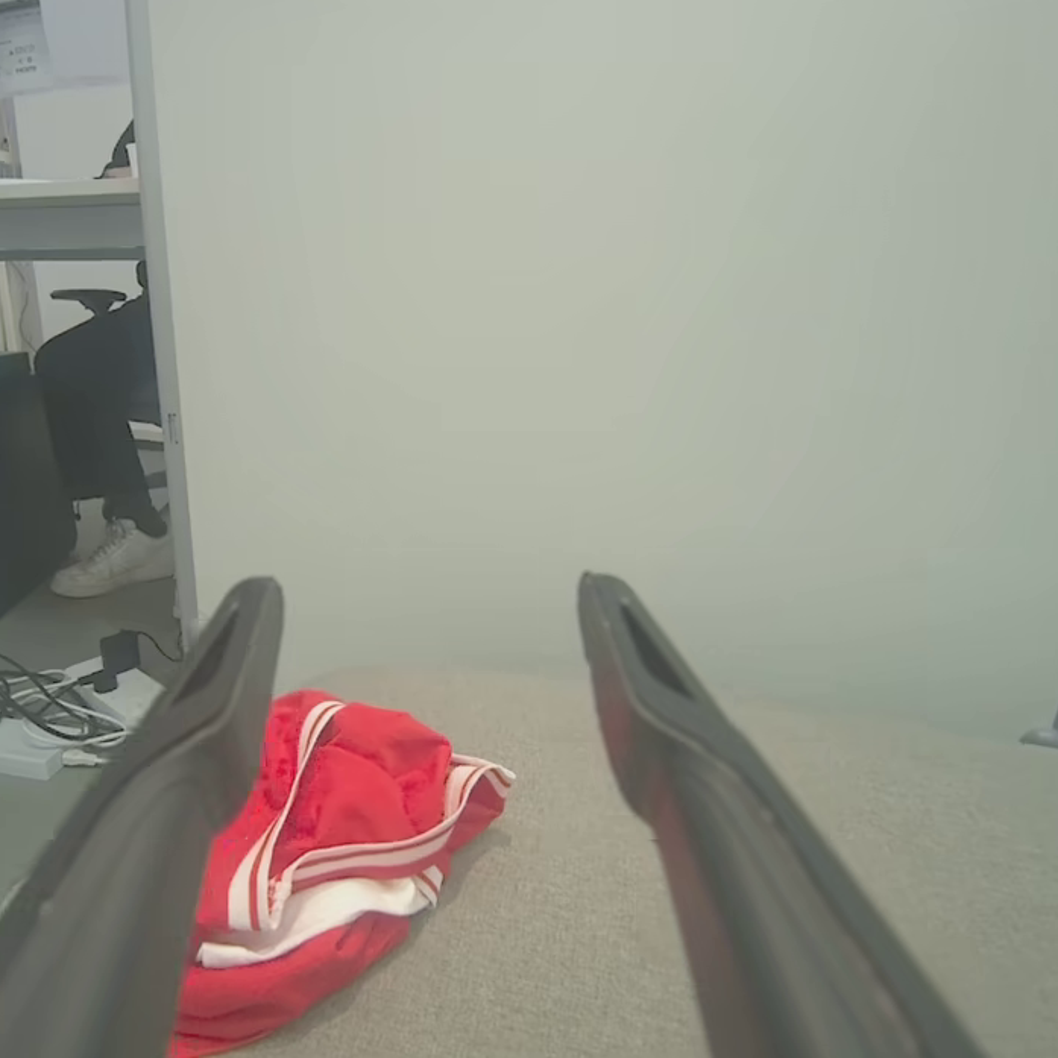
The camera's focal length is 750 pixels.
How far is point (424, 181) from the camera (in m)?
0.735
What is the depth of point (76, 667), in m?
1.327
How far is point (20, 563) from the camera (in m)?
1.673
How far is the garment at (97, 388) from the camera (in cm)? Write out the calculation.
Actual span: about 47.8 cm
Edges: (90, 318), (110, 518)
Apparent span = sqrt((110 - 90)^2 + (518 - 318)^2) = 201 px
Depth = focal length * actual span / apparent span = 750 * 47.8 / 201 = 178.4 cm
